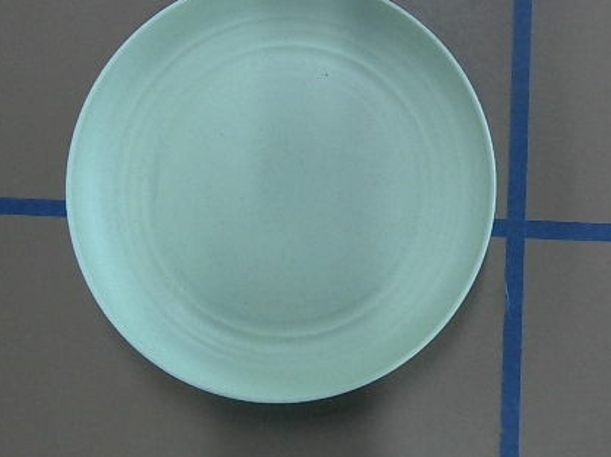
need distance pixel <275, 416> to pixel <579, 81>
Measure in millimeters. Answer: Approx. 256 mm
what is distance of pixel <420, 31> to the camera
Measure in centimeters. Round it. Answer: Approx. 37 cm
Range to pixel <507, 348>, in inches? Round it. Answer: Approx. 14 in
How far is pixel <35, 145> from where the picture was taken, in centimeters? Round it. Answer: Approx. 41 cm
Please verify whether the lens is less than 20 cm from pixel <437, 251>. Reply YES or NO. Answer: NO
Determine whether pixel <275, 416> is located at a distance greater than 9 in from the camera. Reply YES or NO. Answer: YES
